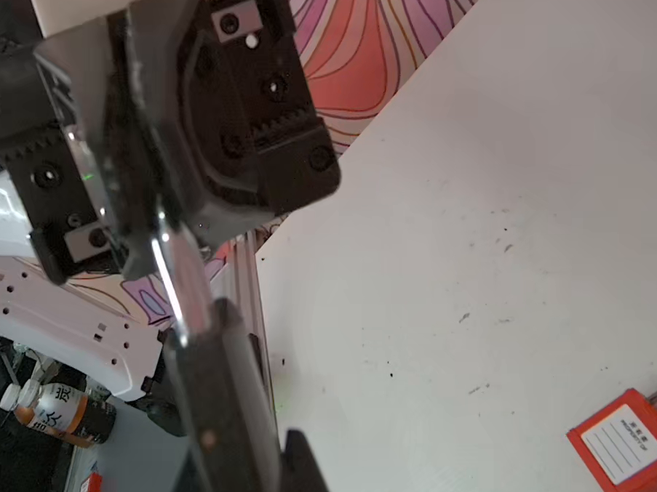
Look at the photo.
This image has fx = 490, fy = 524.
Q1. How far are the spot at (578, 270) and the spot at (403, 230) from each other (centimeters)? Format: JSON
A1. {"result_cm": 18.2}

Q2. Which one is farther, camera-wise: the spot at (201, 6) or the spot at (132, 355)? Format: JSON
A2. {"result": "spot at (132, 355)"}

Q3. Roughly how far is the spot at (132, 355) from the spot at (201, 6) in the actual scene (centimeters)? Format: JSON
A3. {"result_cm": 40.7}

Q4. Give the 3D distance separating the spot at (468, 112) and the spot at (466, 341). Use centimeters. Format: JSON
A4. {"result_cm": 23.9}

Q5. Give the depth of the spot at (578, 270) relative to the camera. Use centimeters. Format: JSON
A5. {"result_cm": 38.8}

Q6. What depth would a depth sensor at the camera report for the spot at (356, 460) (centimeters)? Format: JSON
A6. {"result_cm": 45.7}

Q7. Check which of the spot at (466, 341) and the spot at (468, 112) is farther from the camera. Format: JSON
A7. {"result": "spot at (468, 112)"}

